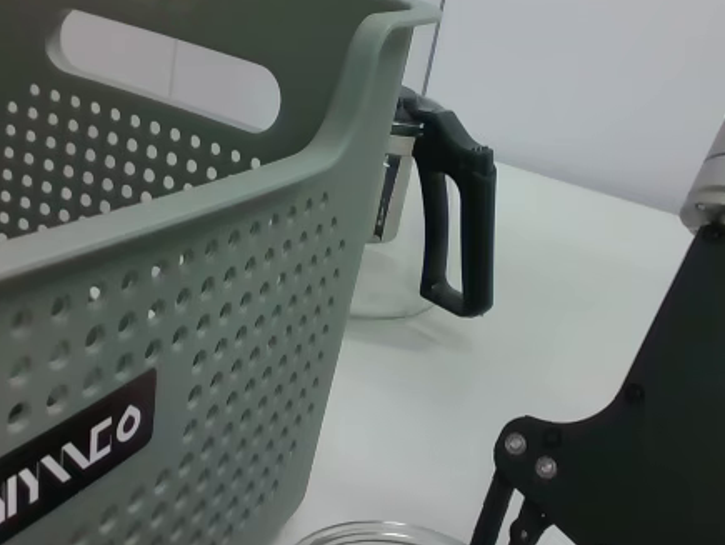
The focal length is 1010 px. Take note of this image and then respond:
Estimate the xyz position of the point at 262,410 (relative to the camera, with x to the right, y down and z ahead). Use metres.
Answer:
(-0.031, 0.042, 0.310)

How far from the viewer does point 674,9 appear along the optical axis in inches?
34.71

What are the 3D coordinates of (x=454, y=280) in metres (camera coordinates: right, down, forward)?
(0.055, 0.005, 0.612)

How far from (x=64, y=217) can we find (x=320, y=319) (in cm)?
16.7

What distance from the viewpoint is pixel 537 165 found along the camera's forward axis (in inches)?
38.35

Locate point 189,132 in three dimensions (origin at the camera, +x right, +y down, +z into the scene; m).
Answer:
(-0.070, -0.057, 0.411)

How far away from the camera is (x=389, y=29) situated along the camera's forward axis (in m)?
0.283

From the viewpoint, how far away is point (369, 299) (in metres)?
0.594

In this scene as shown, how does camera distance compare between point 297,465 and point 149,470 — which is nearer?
point 149,470

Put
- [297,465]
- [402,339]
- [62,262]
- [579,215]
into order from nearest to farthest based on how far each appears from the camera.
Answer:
[62,262]
[297,465]
[402,339]
[579,215]

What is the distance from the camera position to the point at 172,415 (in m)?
0.255

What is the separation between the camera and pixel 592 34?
91.5cm

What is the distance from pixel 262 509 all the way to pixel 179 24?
19.1 centimetres

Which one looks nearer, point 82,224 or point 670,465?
point 82,224

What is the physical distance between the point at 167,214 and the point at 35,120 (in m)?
0.249

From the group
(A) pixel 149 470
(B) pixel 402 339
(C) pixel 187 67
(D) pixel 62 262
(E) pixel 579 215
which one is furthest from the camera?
(E) pixel 579 215

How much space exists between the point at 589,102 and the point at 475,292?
44.7 centimetres

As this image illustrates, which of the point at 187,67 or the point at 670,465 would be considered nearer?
the point at 670,465

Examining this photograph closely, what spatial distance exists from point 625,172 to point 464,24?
8.08 inches

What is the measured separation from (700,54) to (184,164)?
61.3cm

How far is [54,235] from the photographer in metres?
0.192

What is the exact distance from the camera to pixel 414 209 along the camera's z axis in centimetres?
76.6

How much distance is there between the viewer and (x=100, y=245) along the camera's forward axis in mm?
196
